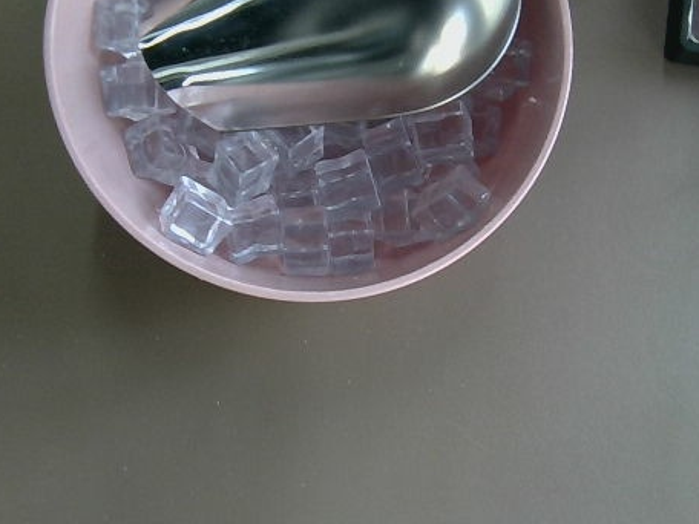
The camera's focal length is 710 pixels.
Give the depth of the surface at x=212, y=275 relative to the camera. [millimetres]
~262 millimetres
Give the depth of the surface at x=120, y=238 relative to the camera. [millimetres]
~362 millimetres
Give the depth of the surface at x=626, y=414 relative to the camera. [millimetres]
~350 millimetres
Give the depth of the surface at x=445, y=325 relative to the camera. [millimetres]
~356 millimetres
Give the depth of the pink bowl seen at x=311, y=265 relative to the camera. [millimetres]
~310 millimetres
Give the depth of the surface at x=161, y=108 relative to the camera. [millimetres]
~309 millimetres
